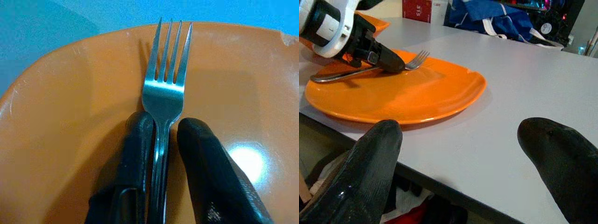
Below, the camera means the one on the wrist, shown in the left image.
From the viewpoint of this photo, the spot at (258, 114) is 4.6 in away.
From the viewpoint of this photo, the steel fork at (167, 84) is 4.4 in away.
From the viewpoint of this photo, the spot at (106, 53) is 4.5 in away.
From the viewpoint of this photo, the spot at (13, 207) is 3.3 in away.
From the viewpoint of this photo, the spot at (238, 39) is 5.0 in away.
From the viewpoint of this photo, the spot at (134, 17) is 5.6 in away.
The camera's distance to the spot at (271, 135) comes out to 4.4 in.
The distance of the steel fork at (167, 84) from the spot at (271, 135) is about 2.7 in.
